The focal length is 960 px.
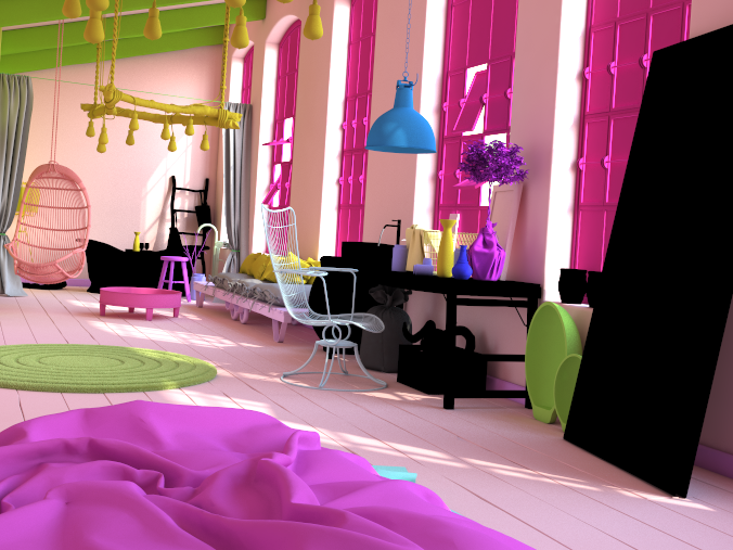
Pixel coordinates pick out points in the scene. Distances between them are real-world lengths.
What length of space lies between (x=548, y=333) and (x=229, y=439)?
334 cm

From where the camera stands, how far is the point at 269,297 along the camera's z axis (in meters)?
9.40

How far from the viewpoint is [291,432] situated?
3275 mm

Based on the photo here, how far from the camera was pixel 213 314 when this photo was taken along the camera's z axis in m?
11.3

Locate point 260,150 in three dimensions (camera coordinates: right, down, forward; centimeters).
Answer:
(-141, -167, 1274)

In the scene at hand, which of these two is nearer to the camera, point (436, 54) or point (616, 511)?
point (616, 511)

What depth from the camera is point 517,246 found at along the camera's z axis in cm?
668

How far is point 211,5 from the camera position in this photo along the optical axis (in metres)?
12.4

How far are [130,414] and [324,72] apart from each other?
7.93 meters

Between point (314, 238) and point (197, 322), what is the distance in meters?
1.56

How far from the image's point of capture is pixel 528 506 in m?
4.03

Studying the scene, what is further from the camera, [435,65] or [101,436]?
[435,65]

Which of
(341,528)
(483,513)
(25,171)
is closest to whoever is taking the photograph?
(341,528)

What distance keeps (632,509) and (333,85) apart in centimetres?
709

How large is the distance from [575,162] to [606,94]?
1.61ft

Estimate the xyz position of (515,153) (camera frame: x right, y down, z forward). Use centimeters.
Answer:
(98, -80, 634)

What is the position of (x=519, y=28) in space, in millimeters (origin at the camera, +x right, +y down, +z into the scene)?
(1079, -1734, 6757)

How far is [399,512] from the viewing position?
2.33 m

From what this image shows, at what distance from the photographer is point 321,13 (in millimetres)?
10626

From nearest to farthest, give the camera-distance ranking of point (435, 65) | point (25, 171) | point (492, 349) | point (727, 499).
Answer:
point (727, 499), point (492, 349), point (435, 65), point (25, 171)

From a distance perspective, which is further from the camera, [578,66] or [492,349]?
[492,349]

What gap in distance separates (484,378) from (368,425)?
1.58 meters

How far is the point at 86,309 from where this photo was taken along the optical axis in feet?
35.4
